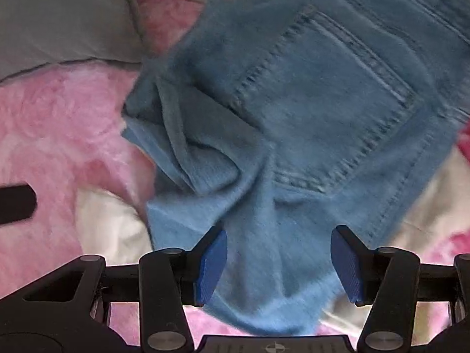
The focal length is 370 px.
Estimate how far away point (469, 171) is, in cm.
31.1
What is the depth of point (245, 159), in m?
0.242
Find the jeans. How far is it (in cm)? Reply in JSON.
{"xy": [316, 99], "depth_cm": 26.9}
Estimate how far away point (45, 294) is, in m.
0.069
